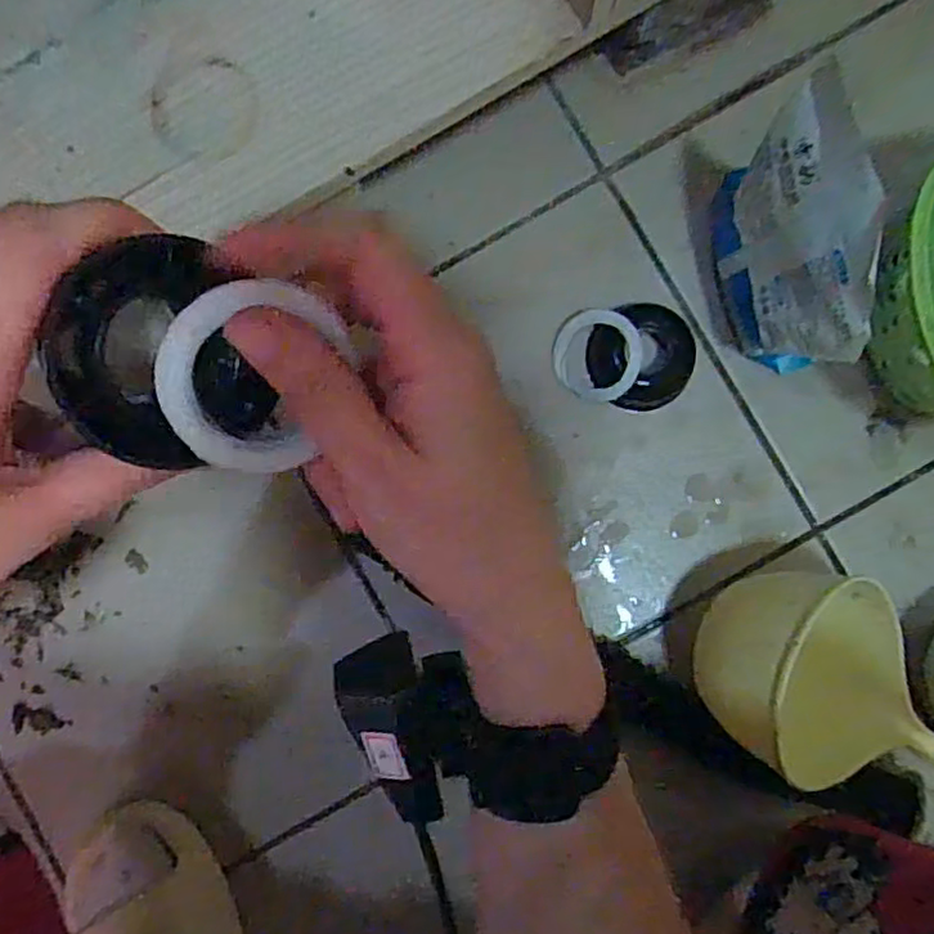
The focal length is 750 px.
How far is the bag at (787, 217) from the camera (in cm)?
45.6
